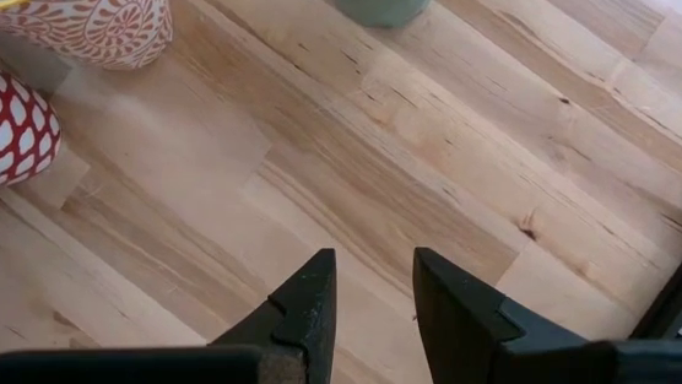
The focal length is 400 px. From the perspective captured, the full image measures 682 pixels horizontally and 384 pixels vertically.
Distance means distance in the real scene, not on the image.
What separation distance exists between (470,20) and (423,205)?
125mm

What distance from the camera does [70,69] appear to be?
263mm

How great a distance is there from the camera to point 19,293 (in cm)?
25.8

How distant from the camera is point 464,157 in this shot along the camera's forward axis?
25.9 centimetres

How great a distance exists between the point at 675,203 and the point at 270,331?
300mm

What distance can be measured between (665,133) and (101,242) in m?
0.375

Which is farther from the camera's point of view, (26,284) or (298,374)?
(26,284)

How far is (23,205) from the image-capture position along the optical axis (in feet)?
0.854

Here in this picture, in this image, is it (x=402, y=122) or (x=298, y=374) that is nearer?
(x=298, y=374)

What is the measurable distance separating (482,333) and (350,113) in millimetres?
210

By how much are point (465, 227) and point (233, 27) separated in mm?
200

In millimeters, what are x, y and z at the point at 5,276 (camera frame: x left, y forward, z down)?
(219, 258, 55)

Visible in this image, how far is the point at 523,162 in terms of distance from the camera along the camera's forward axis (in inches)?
10.18

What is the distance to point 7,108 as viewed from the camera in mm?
210

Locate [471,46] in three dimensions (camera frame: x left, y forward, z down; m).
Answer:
(-0.085, 0.262, -0.095)

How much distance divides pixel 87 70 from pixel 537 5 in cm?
30.0

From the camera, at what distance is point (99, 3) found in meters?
0.183

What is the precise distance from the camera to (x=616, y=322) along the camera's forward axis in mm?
255

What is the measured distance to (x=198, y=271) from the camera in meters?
0.258

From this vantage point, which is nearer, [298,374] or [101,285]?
[298,374]

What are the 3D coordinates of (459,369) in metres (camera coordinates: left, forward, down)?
(-0.022, 0.075, 0.034)
